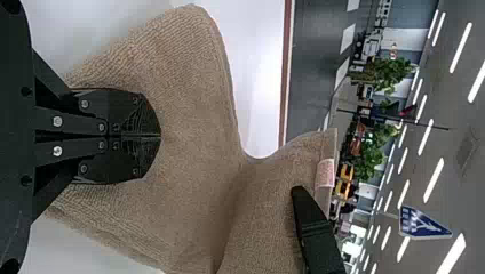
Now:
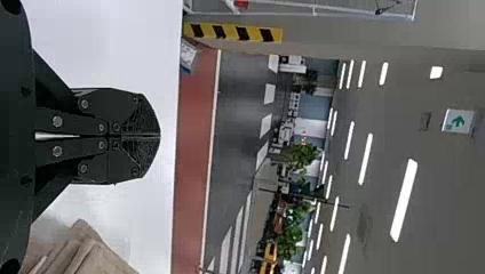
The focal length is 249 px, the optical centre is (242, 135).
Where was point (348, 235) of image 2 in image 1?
[441, 160]
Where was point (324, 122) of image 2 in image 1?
[422, 31]
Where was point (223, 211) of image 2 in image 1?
[301, 131]
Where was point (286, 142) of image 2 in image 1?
[371, 57]
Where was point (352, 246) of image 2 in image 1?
[446, 171]
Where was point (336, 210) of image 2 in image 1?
[428, 134]
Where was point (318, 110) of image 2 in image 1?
[415, 16]
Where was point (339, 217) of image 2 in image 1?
[430, 141]
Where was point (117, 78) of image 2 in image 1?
out of view
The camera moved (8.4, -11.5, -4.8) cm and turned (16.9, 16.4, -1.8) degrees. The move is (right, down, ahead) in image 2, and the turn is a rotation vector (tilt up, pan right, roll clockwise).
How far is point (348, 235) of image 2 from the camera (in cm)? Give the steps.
Match in image 1: (441, 160)
Lens distortion: small
Without the rotation = (441, 160) rotated by (-16.9, -16.4, 1.8) degrees = (351, 233)
Disparity in x = 351 − 348 = 3 px, too small to triangulate
Estimated depth ≈ 628.2 cm
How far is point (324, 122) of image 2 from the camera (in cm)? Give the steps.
Match in image 1: (422, 31)
Lens distortion: small
Without the rotation = (422, 31) rotated by (-16.9, -16.4, 1.8) degrees = (324, 122)
Disparity in x = 324 − 324 = 0 px, too small to triangulate
Estimated depth ≈ 1369.7 cm
